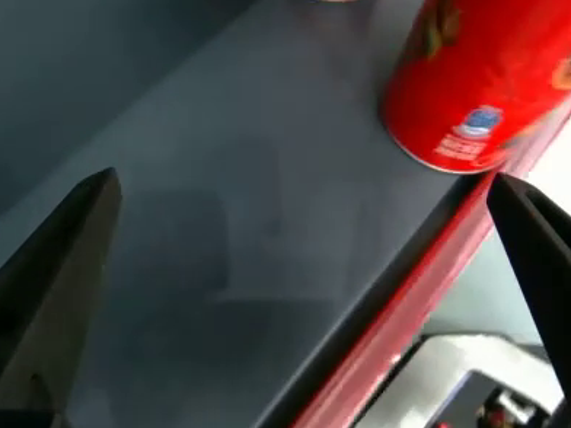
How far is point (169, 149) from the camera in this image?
213mm

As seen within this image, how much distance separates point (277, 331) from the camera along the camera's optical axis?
0.608ft

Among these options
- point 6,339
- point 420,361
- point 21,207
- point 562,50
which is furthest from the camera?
point 420,361

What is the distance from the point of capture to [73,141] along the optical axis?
21.2 centimetres

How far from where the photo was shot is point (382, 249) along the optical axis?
0.654 ft

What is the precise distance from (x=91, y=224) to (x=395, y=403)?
911mm

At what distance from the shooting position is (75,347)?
96 millimetres

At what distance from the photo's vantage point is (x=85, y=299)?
0.332 ft

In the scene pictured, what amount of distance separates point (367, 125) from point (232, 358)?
0.119m

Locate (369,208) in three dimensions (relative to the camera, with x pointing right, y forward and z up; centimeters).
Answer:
(3.5, 20.6, 0.2)

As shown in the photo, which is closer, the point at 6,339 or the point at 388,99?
the point at 6,339

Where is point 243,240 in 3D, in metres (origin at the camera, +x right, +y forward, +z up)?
(-0.018, 0.198, -0.011)

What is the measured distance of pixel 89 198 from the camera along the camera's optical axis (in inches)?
4.29

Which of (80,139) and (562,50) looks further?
(80,139)

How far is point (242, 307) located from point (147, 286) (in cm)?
3.9

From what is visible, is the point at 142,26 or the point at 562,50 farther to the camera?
the point at 142,26

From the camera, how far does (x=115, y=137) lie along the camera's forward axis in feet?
0.703

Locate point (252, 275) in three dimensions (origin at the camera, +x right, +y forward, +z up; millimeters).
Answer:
(-14, 193, -25)

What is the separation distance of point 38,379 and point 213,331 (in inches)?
4.18

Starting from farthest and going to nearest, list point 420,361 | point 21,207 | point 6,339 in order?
point 420,361
point 21,207
point 6,339

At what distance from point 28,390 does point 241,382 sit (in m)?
0.109

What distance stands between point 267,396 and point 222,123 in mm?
119

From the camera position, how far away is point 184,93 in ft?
0.736
